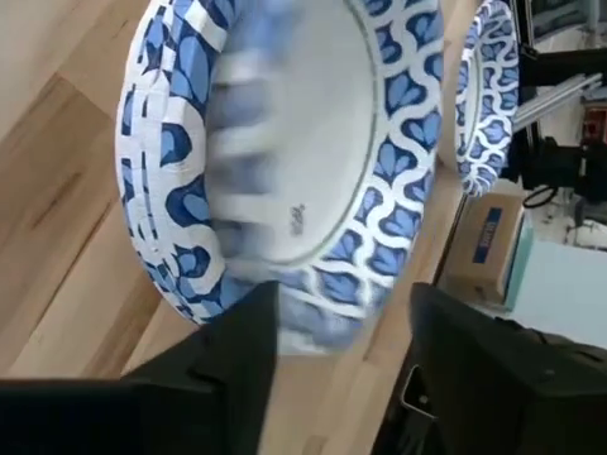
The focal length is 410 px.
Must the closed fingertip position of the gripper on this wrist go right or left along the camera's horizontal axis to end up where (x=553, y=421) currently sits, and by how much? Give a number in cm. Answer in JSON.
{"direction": "right", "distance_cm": 2.0}

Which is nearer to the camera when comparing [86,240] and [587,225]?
[86,240]

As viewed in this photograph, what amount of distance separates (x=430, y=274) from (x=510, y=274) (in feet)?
9.342

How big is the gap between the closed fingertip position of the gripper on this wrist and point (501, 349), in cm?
4.6

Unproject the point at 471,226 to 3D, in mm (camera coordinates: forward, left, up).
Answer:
(2982, -1237, 5)

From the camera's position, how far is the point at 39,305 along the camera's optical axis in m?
0.153

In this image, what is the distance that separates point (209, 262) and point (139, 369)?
0.215ft

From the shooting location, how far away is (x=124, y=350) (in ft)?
0.596

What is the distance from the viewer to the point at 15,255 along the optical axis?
144 millimetres

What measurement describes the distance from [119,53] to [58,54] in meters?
0.022

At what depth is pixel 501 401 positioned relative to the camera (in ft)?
0.211

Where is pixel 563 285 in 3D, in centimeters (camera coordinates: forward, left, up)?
(304.7, -198.6, -43.9)

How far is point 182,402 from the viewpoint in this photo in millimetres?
46

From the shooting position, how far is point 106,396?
3.5 cm

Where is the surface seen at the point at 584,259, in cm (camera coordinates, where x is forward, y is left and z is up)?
(307.6, -217.5, -24.9)

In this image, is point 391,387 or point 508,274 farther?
point 508,274

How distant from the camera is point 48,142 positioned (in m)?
0.147

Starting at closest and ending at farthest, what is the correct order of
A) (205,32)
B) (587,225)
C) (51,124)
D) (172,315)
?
(205,32) → (51,124) → (172,315) → (587,225)

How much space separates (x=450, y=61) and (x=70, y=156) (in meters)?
0.363

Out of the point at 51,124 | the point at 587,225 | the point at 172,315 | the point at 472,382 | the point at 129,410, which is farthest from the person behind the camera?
the point at 587,225

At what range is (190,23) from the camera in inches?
4.01

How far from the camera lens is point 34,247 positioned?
0.148 meters

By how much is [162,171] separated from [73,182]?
2.47 inches

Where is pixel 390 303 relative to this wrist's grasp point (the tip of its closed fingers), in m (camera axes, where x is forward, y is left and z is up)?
(0.274, -0.068, -0.052)

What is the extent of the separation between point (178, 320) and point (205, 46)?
0.138 m

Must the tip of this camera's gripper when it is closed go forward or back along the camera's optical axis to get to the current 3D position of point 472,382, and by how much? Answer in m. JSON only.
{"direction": "back", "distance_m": 0.036}

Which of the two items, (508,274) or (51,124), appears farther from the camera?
(508,274)
